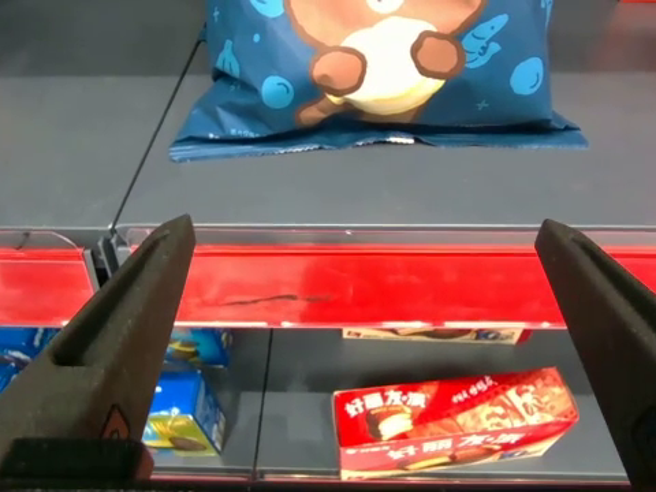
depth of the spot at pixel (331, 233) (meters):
0.190
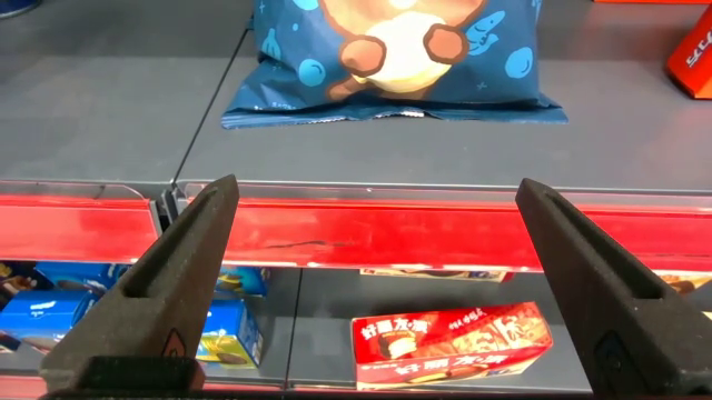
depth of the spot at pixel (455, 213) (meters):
0.191
